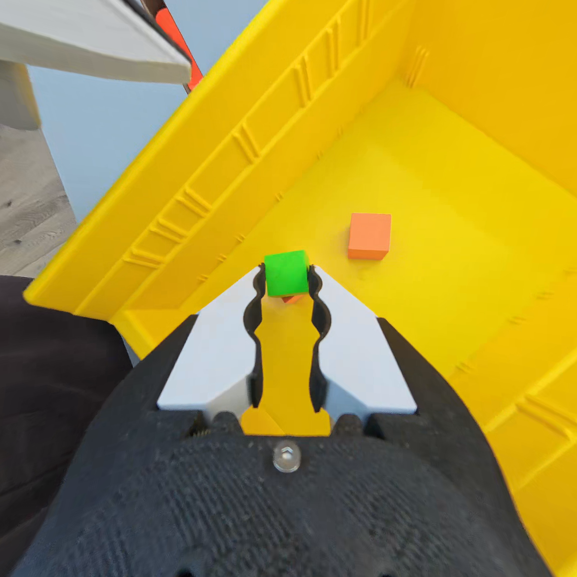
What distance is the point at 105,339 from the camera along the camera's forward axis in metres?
0.244

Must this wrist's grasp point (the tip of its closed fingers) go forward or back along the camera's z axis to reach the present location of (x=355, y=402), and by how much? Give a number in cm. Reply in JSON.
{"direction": "back", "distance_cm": 8.8}

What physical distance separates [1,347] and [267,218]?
22.7 centimetres

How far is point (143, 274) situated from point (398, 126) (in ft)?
0.706

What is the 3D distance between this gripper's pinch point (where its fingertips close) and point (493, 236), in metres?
0.146

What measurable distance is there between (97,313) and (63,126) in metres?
0.241

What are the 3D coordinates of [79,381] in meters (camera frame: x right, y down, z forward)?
(-0.177, 0.079, 0.205)

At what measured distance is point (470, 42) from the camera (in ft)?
0.468

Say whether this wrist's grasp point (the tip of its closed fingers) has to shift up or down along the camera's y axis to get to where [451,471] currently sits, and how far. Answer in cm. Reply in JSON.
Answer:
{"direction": "down", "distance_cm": 5.3}

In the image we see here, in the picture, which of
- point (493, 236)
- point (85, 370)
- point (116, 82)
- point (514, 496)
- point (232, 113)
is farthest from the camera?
point (116, 82)

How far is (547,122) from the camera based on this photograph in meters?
0.144

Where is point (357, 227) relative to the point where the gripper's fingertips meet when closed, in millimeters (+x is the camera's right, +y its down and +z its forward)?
(46, -26, 9)

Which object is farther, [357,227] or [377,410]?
[357,227]

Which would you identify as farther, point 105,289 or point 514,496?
point 105,289

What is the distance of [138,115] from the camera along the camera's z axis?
23.7 centimetres

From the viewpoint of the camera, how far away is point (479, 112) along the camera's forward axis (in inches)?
6.56

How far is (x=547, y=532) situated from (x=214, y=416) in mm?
118

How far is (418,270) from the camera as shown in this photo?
17.7 cm

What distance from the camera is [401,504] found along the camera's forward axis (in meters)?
0.043

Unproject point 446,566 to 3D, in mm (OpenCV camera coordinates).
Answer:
(24, 43, 37)

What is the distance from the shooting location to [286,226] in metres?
0.199

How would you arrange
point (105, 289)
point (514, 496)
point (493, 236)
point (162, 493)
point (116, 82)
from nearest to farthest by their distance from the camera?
point (162, 493)
point (514, 496)
point (105, 289)
point (493, 236)
point (116, 82)

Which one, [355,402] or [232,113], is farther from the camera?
[232,113]

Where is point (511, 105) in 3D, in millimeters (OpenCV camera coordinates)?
(139, -114, 150)

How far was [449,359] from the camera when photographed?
17.0 cm

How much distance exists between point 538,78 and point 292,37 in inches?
5.35

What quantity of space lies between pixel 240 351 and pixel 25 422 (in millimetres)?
195
